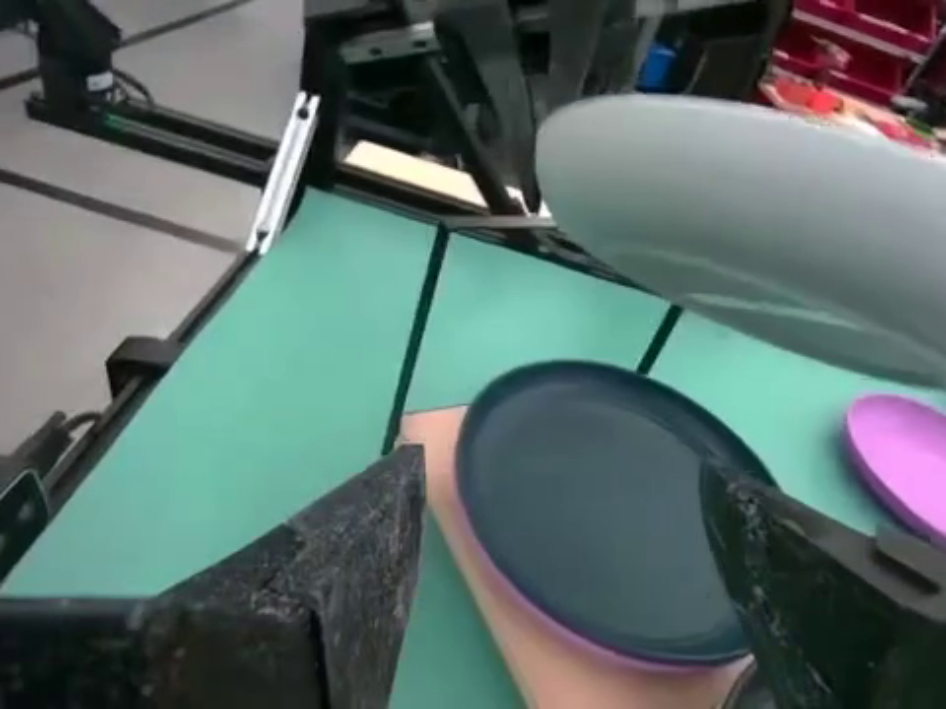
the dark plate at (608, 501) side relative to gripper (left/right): right
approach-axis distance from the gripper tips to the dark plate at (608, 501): 20.2 centimeters
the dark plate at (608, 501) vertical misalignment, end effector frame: 14.0 centimeters down
